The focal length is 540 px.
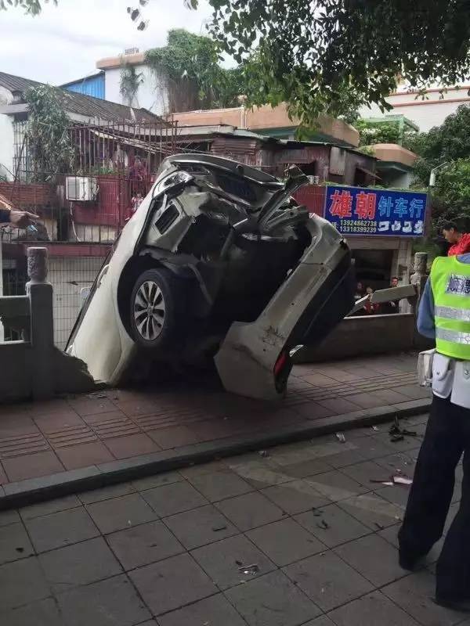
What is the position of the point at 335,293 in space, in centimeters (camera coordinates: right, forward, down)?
(95, 507, -19)

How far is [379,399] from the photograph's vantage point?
5805 mm

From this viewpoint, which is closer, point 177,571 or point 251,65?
point 177,571

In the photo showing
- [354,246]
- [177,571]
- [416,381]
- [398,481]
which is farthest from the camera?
[354,246]

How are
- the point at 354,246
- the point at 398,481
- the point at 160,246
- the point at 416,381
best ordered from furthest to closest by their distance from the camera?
the point at 354,246
the point at 416,381
the point at 160,246
the point at 398,481

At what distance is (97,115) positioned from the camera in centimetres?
1716

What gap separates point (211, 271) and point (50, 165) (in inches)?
443

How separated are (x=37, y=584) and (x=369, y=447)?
2938 millimetres

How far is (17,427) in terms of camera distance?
450 cm

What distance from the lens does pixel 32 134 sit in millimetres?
14742

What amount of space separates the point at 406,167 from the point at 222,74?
13699 millimetres

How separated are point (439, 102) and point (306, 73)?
17973mm

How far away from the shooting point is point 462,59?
633 centimetres

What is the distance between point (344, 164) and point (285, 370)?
10.1 meters

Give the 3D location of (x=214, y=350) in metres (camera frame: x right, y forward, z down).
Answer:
(-0.21, 5.43, 0.37)

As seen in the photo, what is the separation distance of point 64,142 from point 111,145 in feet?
9.42

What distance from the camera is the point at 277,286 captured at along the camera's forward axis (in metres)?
5.30

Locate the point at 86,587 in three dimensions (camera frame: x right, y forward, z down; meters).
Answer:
(-0.75, 2.70, 1.38)

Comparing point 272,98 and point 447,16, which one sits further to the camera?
point 272,98

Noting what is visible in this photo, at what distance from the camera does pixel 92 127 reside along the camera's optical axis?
11391mm

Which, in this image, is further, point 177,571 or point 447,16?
point 447,16

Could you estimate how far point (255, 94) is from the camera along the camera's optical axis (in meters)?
7.00

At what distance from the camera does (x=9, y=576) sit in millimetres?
2752
